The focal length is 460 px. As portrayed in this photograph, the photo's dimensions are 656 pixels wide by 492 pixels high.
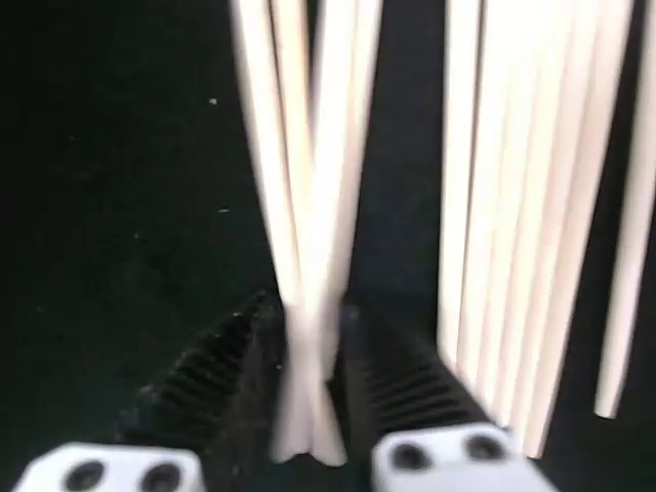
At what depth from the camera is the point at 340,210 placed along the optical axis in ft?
0.358

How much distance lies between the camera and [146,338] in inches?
4.91

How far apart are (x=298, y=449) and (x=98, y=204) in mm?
88

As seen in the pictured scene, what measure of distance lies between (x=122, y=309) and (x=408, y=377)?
0.075 meters

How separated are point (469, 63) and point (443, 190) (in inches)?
1.11

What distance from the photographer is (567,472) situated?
5.75 inches

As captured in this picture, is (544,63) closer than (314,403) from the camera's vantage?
Yes

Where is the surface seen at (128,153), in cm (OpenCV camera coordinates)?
(-4.4, -1.9, 10.5)

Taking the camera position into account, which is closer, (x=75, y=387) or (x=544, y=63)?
(x=544, y=63)

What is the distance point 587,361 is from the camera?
129 mm

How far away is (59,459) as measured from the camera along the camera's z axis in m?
0.072

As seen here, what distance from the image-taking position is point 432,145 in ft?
0.346

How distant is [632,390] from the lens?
0.134 meters

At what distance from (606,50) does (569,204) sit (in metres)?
0.034

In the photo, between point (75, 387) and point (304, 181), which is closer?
point (304, 181)

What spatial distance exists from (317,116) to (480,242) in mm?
50

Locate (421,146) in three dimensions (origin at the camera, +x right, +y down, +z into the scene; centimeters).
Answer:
(2.3, -2.1, 10.5)

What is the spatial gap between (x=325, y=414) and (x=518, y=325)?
58 mm

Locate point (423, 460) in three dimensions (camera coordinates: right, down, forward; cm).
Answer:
(1.6, 3.6, 7.6)

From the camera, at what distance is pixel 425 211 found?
4.39 inches

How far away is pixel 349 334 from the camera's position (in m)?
0.110
